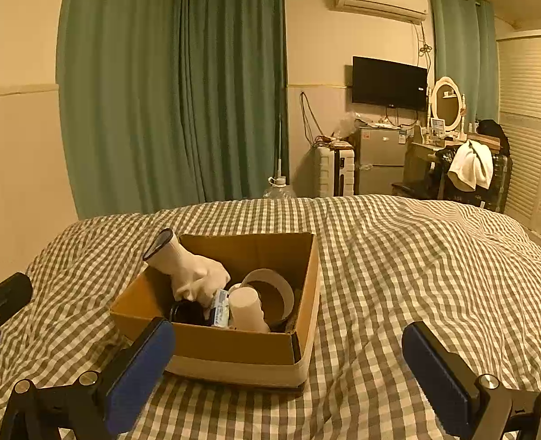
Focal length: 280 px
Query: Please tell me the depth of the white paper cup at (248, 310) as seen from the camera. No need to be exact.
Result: 0.3 metres
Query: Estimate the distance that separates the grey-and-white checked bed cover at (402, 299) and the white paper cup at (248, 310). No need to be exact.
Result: 0.2 metres
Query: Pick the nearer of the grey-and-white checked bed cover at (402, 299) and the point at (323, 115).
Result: the grey-and-white checked bed cover at (402, 299)
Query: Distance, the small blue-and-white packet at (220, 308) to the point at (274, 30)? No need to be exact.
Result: 2.4 metres
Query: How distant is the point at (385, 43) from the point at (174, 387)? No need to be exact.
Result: 2.8 metres
